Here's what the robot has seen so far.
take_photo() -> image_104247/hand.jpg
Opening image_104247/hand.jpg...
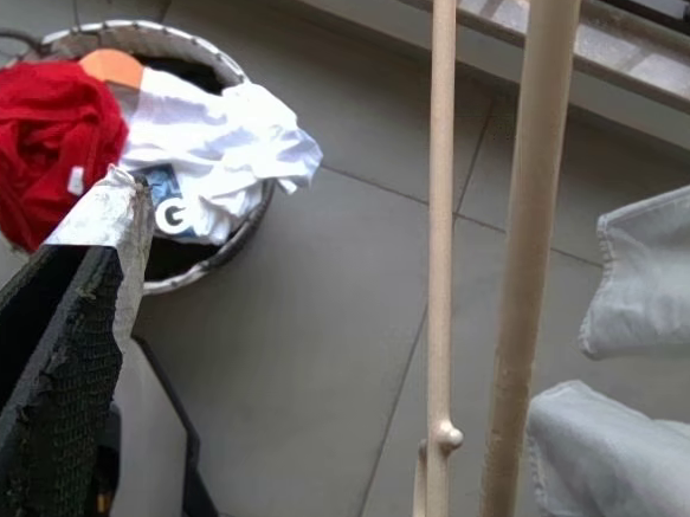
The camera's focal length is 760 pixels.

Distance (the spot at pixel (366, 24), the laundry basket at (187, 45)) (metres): 0.36
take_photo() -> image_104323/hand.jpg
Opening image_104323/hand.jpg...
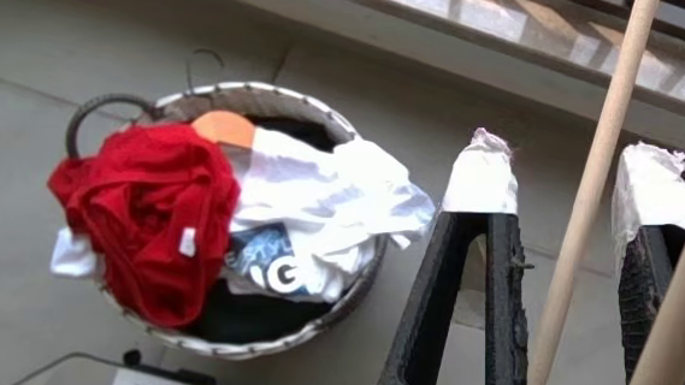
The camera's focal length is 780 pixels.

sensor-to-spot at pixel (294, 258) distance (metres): 1.00
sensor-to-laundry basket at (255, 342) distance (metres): 1.01
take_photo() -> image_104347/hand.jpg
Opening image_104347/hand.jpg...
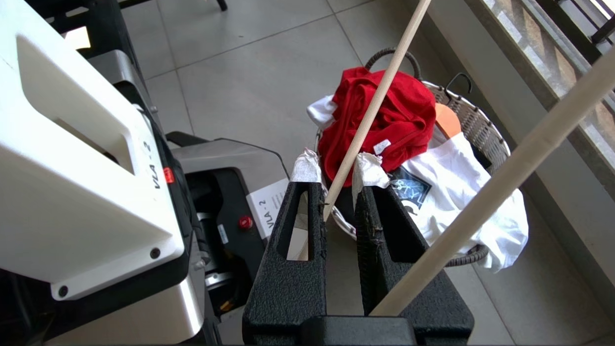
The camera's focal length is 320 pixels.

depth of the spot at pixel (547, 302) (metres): 0.78
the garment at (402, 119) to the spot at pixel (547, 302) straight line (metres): 0.63
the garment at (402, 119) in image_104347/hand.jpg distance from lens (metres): 0.55
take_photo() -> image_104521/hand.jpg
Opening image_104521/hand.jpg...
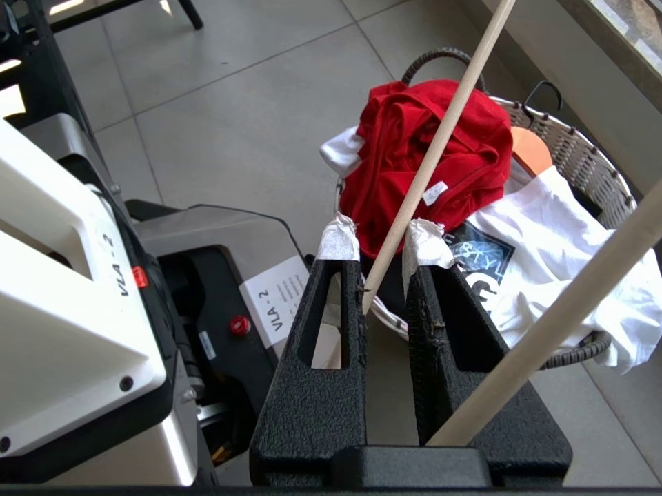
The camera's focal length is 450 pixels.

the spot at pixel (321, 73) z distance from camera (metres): 1.08
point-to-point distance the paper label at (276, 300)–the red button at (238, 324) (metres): 0.06
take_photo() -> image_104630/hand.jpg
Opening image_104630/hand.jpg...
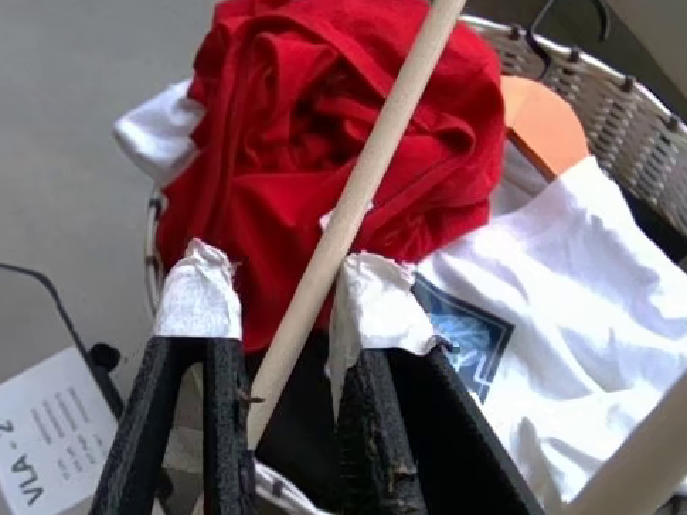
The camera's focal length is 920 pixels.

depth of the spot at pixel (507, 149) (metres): 0.61
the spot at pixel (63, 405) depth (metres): 0.60
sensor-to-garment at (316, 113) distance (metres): 0.53
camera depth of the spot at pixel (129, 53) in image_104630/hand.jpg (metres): 1.02
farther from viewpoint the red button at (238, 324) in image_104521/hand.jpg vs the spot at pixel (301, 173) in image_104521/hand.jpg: spot at pixel (301, 173) in image_104521/hand.jpg
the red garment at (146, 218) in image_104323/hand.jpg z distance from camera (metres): 0.97
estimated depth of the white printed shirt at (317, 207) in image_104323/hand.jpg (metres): 1.00
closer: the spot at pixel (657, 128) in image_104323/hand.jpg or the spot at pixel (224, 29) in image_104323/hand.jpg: spot at pixel (657, 128) in image_104323/hand.jpg
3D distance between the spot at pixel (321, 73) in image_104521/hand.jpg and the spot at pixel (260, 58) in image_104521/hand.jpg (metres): 0.17
